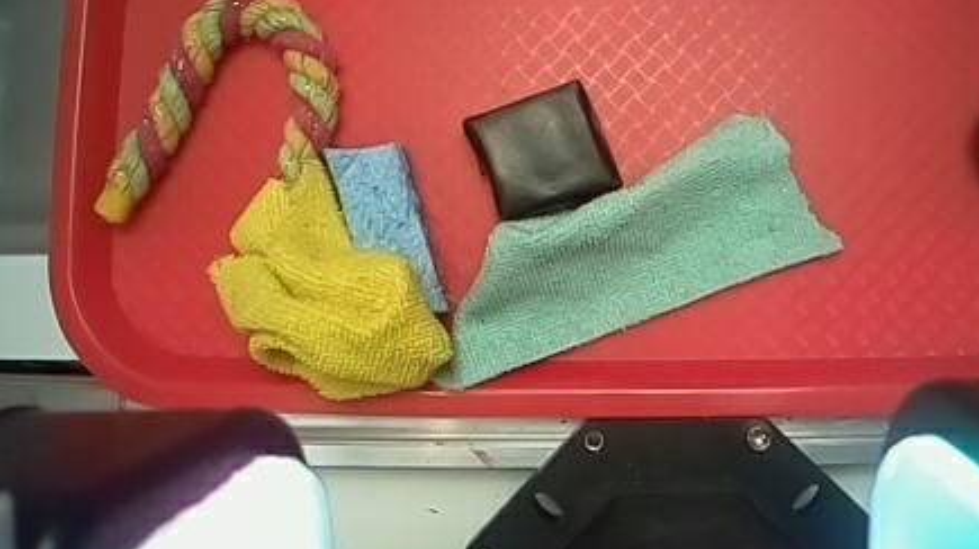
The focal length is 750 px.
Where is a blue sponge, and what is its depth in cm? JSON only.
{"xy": [390, 212], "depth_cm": 28.4}
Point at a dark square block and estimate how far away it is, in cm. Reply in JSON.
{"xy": [539, 145], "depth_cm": 28.6}
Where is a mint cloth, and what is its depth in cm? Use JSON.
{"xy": [644, 250], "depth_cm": 29.1}
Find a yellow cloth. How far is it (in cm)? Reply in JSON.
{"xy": [329, 293], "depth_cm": 27.4}
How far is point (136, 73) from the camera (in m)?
0.307
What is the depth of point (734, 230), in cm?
29.2
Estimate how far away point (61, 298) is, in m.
0.285
